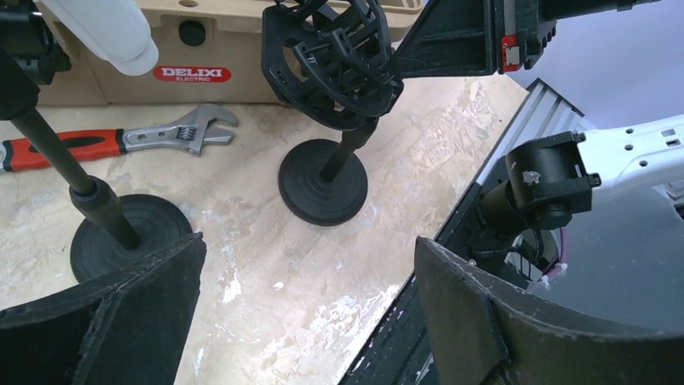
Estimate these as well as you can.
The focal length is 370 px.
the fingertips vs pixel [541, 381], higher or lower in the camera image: Higher
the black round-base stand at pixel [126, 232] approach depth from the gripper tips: 96 mm
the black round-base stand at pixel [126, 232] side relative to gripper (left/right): Left
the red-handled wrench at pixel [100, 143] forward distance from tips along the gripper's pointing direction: 209 mm
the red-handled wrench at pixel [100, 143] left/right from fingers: Left: 236 mm
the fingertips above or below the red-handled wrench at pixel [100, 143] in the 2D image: Below
